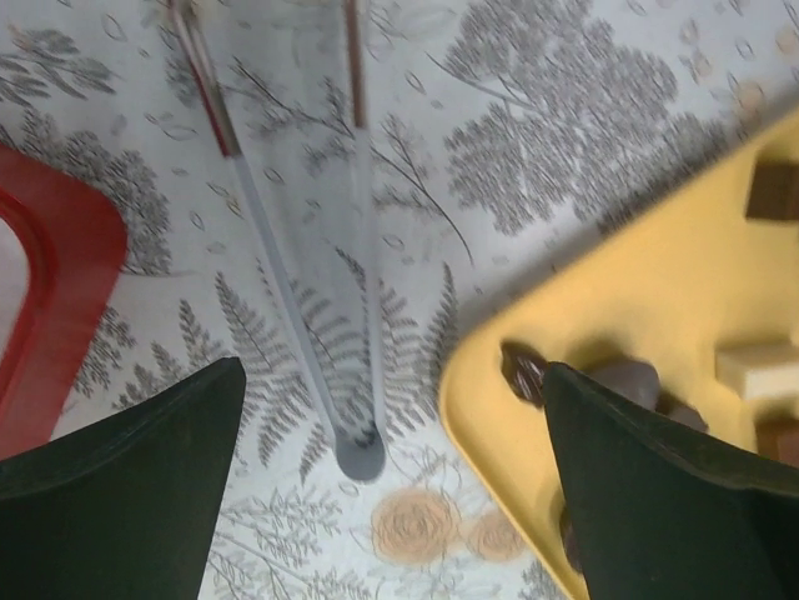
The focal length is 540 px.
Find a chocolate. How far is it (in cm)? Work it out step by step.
Location: (788, 181)
Edges: (782, 220), (786, 162)
Span in the image = √((786 - 782)² + (220 - 162)²) = 58 px
Actual span ≈ 2.2 cm
Distance = focal length · actual span / span in the image = 540 · 2.2 / 58 = 20.5 cm
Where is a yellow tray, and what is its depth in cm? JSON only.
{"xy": [693, 284], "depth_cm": 22.5}
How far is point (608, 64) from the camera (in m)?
0.20
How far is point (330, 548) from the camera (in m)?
0.24
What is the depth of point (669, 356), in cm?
23.2
